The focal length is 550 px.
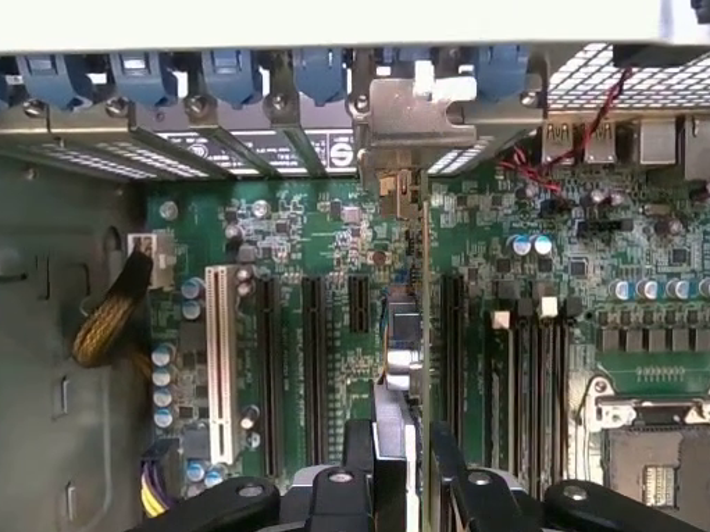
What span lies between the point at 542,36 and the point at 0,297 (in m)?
0.16

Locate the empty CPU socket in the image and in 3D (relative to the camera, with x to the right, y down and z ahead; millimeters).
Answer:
[662, 466], at (139, 91, 244)

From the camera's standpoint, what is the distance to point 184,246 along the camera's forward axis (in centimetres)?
24.5

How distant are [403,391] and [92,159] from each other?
119 millimetres

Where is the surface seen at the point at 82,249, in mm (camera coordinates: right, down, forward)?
(-103, -6, 205)

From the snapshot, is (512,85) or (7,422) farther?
(7,422)

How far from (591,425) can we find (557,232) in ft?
0.29

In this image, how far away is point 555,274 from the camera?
0.24 m

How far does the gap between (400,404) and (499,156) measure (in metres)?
0.13

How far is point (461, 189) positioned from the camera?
24.3cm

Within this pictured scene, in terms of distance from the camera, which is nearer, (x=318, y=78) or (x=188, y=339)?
(x=318, y=78)

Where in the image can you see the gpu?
[402, 346]

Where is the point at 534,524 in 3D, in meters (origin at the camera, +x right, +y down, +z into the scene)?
(0.029, 0.041, 0.087)

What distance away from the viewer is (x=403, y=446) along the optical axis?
0.13 meters

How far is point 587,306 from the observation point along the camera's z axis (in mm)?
244

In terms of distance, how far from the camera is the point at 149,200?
245mm

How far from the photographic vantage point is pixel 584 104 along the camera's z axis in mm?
200

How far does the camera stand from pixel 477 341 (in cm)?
24.5

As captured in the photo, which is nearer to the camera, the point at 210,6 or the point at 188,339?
the point at 210,6
